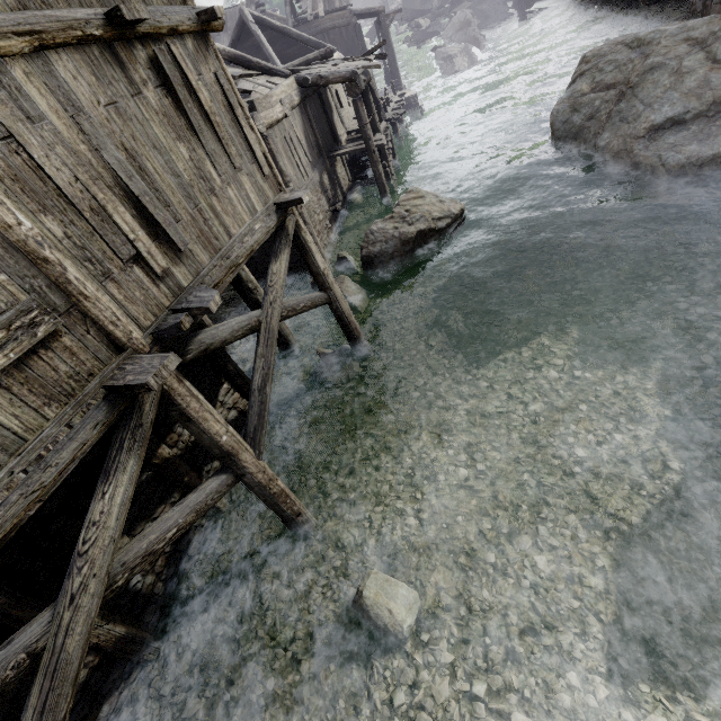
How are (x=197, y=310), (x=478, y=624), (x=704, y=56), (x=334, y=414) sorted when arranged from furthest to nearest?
(x=704, y=56) → (x=334, y=414) → (x=478, y=624) → (x=197, y=310)

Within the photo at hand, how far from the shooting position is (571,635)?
4797mm

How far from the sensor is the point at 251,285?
927 cm

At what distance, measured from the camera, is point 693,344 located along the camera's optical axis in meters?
7.23

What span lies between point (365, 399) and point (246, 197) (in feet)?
16.7

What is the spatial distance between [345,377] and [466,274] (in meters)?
5.30

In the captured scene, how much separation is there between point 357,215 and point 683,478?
49.5 ft

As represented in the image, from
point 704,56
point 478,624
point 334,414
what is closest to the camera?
point 478,624

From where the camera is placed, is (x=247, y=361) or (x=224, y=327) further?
(x=247, y=361)

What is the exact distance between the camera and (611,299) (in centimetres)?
880

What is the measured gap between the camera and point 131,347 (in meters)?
4.00

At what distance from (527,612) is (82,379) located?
6342 millimetres

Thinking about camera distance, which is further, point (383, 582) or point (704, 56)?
point (704, 56)

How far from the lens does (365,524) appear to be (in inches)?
263

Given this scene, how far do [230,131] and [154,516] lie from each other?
675cm

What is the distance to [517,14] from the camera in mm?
44844

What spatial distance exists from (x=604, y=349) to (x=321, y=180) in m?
12.5

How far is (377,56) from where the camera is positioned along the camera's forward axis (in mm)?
15266

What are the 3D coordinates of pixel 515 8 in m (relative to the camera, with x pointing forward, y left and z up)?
(45.28, -19.46, 44.22)

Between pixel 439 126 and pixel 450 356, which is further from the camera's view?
pixel 439 126

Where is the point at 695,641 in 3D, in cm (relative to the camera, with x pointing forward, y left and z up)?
(441, -410, -344)

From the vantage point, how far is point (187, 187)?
4988mm

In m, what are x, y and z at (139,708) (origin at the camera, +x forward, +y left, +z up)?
(5.58, 3.43, -5.38)
